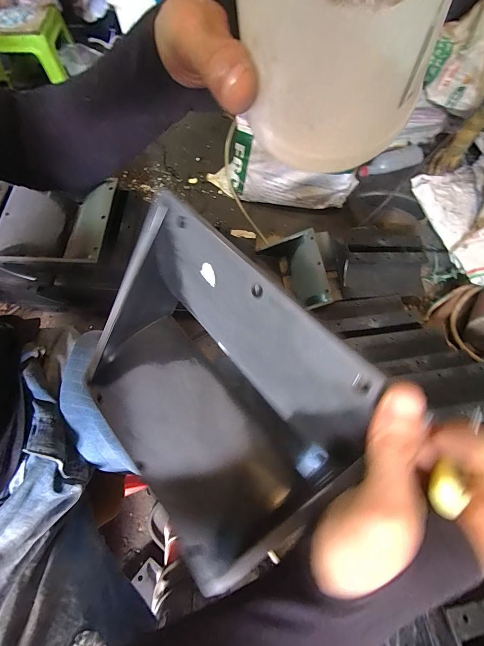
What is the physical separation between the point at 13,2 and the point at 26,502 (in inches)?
68.94

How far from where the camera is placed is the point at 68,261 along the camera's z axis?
640 mm

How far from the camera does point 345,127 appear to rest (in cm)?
12.3

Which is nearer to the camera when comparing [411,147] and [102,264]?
[102,264]

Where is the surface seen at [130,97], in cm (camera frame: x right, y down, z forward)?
(-8.6, -17.3, 23.5)

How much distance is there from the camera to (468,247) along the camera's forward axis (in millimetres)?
851

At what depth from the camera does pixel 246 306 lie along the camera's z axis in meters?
0.213

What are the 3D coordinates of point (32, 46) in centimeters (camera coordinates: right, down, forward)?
(-77.3, -101.9, 113.2)

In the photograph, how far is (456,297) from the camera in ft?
2.733

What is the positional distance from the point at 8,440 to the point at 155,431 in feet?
0.611

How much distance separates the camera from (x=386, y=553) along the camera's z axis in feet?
0.419

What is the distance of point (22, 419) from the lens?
35.2cm

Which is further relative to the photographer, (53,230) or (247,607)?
(53,230)

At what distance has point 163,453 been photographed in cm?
28.1

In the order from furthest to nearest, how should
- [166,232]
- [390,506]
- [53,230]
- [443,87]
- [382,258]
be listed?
[443,87] > [382,258] > [53,230] > [166,232] > [390,506]

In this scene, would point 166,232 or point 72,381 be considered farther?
point 72,381

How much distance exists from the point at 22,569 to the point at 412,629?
591 mm

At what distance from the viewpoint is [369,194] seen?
3.453 ft

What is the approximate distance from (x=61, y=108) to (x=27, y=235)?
0.528 metres

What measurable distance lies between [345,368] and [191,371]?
0.173 metres

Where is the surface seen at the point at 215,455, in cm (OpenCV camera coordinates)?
(-2.3, 11.6, 26.9)

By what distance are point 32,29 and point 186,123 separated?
61.2 centimetres

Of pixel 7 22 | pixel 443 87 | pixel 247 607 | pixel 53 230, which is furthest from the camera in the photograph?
pixel 7 22
